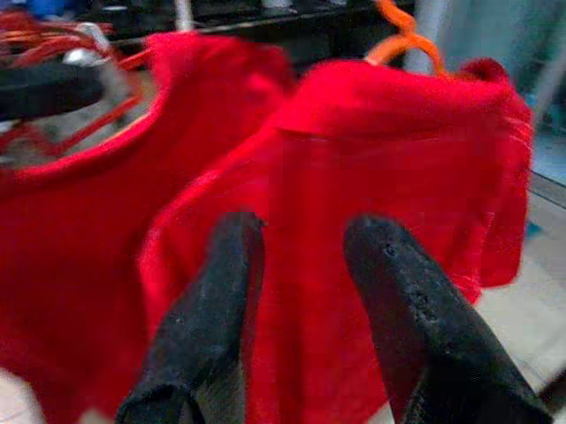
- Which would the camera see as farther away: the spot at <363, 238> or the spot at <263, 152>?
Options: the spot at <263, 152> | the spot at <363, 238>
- the spot at <263, 152>
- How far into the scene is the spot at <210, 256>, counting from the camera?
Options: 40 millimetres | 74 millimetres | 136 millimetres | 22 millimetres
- 74 millimetres
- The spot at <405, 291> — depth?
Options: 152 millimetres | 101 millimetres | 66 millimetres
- 66 millimetres
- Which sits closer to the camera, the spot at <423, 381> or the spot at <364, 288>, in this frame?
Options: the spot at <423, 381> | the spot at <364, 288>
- the spot at <423, 381>
